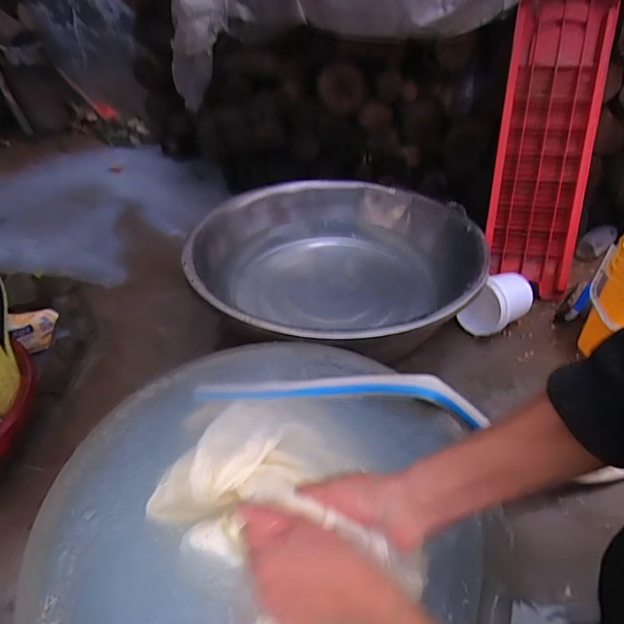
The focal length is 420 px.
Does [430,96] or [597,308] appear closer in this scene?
[597,308]

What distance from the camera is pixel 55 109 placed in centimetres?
173.9

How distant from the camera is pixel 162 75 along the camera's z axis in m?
1.419

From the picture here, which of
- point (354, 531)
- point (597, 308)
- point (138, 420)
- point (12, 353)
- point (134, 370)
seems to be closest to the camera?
point (354, 531)

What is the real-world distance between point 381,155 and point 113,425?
3.264 feet

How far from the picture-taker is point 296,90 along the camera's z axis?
115.8 cm

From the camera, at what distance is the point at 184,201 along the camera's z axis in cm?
144.2

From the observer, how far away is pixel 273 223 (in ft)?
3.551

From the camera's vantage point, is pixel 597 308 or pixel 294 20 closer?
pixel 597 308

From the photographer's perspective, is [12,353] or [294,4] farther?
[294,4]

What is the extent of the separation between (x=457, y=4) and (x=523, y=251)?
53.9 centimetres

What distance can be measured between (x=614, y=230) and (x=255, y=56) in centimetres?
100.0

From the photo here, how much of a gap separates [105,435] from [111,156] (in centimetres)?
137.3

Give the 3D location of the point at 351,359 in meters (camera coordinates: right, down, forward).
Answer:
(0.059, 0.072, 0.624)

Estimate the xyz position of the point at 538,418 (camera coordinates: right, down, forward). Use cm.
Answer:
(18.2, 8.7, 33.3)

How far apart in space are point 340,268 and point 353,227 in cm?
11.0

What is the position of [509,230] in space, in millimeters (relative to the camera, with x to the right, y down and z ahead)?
(472, -192, 1016)

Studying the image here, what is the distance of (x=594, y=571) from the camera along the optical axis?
0.365m

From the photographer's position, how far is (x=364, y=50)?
98.6 centimetres

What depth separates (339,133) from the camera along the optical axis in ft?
3.854

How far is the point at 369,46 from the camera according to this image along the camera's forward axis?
38.21 inches

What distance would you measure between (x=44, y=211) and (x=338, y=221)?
95.4 cm

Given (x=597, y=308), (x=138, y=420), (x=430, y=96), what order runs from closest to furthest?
(x=138, y=420)
(x=597, y=308)
(x=430, y=96)
